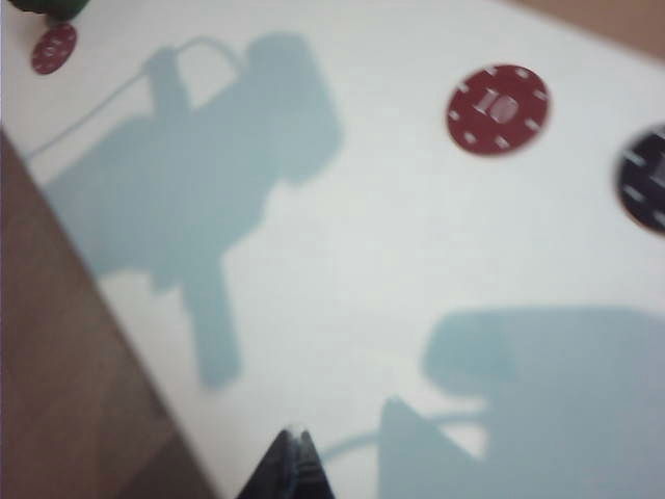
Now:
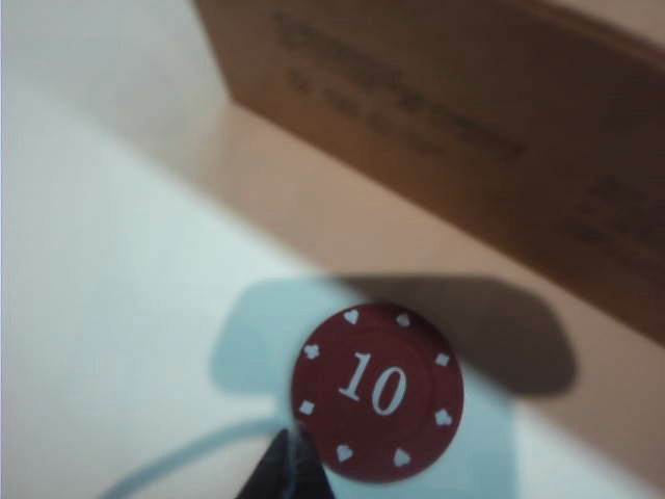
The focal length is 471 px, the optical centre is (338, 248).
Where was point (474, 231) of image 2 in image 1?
out of view
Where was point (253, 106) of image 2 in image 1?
out of view
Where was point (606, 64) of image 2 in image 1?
out of view
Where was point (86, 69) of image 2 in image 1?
out of view
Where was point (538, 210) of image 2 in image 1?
out of view
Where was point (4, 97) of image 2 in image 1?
out of view
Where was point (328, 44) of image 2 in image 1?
out of view
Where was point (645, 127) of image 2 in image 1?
out of view
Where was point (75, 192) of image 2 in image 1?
out of view
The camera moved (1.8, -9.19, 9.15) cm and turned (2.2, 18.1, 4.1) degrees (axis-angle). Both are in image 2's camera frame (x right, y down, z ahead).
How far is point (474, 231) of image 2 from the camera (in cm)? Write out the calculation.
Match in image 1: out of view, so can't triangulate
Depth by eye: about 11.4 cm
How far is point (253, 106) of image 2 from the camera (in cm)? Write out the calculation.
Match in image 1: out of view, so can't triangulate
Depth by eye: about 13.2 cm
